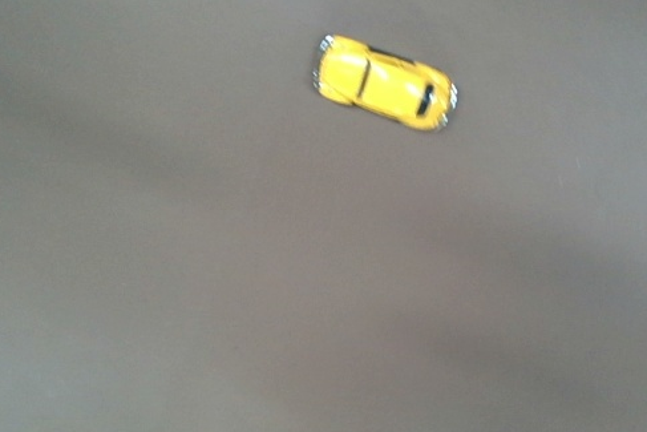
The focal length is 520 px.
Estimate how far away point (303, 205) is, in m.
0.461
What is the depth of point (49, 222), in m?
0.485
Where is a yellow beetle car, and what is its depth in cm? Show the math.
Location: (400, 88)
Opposite edges: (318, 61), (454, 107)
Apparent span = sqrt((454 - 318)**2 + (107 - 61)**2) = 144 px
Actual span ~ 11.3 cm
Distance = focal length * actual span / apparent span = 520 * 11.3 / 144 = 40.8 cm
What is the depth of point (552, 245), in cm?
45.8
